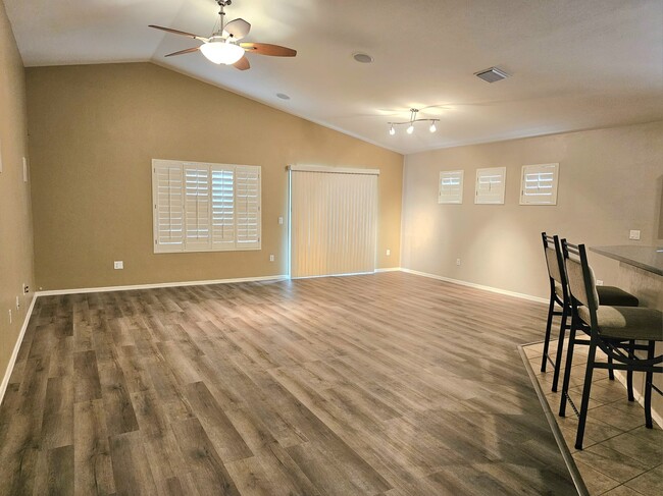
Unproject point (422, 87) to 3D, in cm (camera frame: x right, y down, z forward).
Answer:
(115, -203, 514)

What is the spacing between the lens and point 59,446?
232 cm

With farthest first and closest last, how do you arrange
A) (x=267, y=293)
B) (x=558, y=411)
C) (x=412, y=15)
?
(x=267, y=293) > (x=412, y=15) > (x=558, y=411)

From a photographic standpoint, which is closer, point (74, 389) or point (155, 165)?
point (74, 389)

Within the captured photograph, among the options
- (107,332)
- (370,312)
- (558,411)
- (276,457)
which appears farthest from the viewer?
(370,312)

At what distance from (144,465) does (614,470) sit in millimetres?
2503

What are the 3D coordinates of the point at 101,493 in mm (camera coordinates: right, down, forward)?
(-1098, 1174, 1952)

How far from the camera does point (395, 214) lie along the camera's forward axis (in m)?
9.13

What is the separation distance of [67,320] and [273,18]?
413cm

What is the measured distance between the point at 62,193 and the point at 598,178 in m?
7.62

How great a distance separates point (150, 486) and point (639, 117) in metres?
6.15

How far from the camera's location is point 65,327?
4.53 meters

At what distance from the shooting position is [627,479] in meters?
2.11

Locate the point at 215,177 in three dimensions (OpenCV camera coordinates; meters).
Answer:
(-2.01, -1.22, 7.09)

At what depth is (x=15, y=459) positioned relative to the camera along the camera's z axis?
218cm

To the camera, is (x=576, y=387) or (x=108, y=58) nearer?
(x=576, y=387)

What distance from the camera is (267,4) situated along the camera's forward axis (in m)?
3.98

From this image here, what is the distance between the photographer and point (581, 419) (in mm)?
2348

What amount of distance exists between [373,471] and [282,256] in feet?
19.5

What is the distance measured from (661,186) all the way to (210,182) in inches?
254

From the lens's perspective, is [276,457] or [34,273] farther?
[34,273]

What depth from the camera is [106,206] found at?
6324 millimetres

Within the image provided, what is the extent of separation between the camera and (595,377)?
337cm
